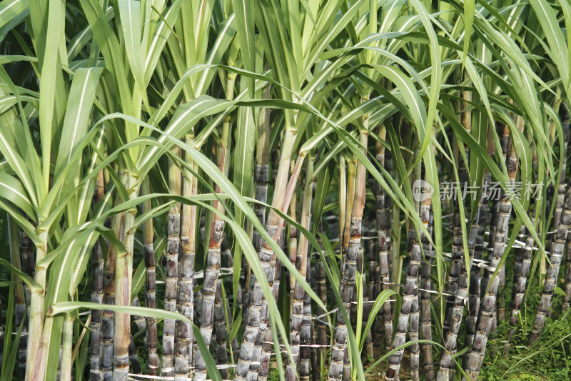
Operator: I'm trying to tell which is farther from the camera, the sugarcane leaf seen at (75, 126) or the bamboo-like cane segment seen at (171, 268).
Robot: bamboo-like cane segment
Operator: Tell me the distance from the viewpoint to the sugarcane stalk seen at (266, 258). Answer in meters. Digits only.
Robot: 2.41
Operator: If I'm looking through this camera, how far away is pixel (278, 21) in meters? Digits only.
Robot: 2.22
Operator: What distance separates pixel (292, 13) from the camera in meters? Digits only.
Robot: 2.23
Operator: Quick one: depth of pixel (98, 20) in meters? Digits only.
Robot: 2.11
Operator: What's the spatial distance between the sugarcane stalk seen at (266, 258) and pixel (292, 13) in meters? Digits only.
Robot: 0.71
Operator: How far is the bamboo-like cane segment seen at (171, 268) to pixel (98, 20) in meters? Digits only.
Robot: 0.80
